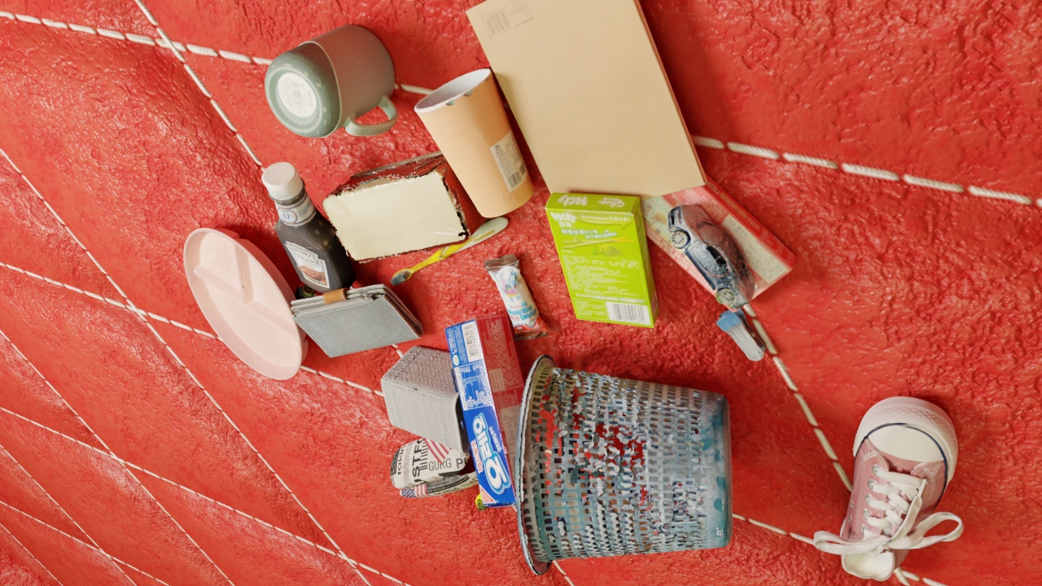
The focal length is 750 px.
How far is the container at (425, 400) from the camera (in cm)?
91.4
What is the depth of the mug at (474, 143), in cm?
70.6
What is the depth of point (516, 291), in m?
0.803
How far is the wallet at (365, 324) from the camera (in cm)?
90.4
